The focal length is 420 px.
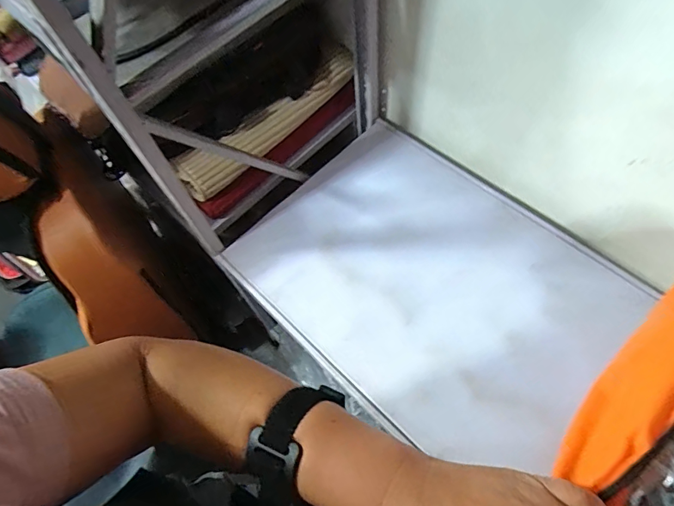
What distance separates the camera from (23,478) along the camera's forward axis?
0.672 feet

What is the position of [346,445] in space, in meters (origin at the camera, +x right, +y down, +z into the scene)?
(0.006, 0.114, 0.248)

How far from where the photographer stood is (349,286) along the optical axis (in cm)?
77.9

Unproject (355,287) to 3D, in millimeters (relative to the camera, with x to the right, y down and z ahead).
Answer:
(35, 64, 776)

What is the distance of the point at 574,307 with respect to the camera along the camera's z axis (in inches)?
27.53

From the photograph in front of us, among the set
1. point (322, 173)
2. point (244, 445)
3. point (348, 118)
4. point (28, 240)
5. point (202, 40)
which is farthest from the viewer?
point (348, 118)

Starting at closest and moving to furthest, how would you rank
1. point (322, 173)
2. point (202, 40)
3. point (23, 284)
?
point (202, 40) → point (322, 173) → point (23, 284)

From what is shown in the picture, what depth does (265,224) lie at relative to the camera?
2.813 feet

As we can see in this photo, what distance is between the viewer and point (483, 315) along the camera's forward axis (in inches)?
28.17

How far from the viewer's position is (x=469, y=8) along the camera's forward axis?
25.85 inches

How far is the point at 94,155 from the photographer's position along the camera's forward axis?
93.2cm

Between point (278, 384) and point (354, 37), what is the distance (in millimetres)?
727

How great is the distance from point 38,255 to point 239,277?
34.9cm

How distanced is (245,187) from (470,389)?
0.58 meters

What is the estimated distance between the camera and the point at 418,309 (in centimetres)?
73.4

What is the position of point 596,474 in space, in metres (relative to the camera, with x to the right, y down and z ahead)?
(0.154, 0.131, 0.247)

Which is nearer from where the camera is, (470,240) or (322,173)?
(470,240)

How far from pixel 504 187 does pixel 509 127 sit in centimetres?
13.9

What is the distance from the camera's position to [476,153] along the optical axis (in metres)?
0.88

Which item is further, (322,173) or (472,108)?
(322,173)

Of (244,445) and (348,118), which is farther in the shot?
(348,118)

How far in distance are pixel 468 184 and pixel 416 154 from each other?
13.3 centimetres

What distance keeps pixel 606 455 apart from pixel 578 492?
39 millimetres
